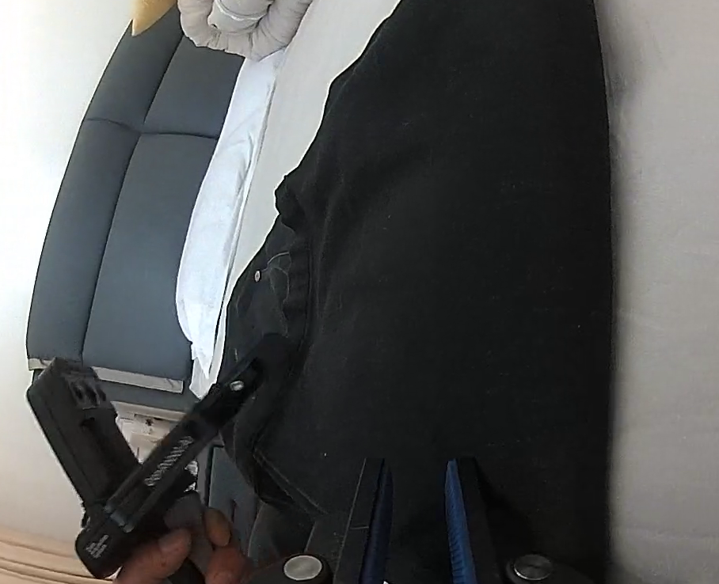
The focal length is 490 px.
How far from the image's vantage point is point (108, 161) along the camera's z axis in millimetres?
1720

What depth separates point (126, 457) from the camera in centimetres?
24.9

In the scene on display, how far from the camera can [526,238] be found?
11.2 centimetres

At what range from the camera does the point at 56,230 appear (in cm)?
163.1

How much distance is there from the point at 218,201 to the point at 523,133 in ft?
4.35

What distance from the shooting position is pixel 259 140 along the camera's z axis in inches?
48.69

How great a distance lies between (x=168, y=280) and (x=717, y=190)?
1.82 meters

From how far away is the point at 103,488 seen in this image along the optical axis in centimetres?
21.8

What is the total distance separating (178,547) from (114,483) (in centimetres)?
4.8

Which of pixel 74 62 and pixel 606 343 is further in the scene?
pixel 74 62

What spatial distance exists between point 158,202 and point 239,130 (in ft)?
1.93

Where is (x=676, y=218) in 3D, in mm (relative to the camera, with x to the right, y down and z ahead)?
(69, -18, 91)

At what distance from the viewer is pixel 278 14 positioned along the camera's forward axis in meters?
1.11

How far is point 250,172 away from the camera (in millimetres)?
1241

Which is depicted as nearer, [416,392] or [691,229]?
[691,229]

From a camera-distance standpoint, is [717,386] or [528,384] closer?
[717,386]

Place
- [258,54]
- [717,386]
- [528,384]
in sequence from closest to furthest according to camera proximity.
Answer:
[717,386]
[528,384]
[258,54]

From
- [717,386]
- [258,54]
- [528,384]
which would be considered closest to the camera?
[717,386]

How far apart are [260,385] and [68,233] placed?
69.52 inches

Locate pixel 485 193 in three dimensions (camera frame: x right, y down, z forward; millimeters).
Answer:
(33, -27, 125)

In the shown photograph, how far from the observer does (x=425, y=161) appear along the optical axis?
0.15m

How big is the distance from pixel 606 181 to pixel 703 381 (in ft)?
0.17

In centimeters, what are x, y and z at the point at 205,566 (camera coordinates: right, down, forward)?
(-9.5, 15.5, 24.3)
